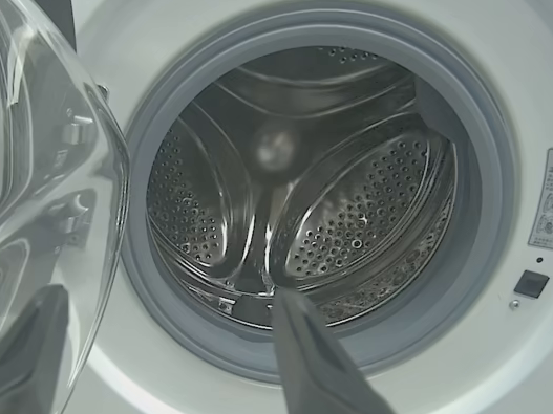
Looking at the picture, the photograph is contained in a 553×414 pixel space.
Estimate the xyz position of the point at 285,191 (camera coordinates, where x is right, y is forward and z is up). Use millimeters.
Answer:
(11, 810, 23)

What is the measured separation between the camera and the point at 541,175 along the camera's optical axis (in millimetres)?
460

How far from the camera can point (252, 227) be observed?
0.836 meters

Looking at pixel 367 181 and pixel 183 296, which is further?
pixel 367 181

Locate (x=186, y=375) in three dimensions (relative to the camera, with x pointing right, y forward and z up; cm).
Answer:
(-9.0, 50.9, -17.0)

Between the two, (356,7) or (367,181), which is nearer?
(356,7)

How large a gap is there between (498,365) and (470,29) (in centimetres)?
29.9

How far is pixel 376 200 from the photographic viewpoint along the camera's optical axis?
0.823 m

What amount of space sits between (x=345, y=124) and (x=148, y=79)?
1.360 feet

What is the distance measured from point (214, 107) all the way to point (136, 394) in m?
0.428

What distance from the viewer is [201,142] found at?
30.86 inches

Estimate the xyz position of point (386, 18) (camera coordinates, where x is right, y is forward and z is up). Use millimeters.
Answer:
(79, 415, 139)

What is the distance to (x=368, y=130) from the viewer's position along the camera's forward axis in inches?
31.03

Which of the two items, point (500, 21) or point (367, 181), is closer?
point (500, 21)

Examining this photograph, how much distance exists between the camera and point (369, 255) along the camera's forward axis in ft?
2.767

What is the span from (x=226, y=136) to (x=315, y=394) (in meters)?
0.711

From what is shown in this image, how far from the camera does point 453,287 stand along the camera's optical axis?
0.487 meters

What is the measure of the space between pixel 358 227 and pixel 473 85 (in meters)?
0.420

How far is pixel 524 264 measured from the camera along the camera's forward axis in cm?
48.5

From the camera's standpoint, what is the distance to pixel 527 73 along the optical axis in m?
0.433

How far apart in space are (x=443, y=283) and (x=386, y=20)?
0.762ft
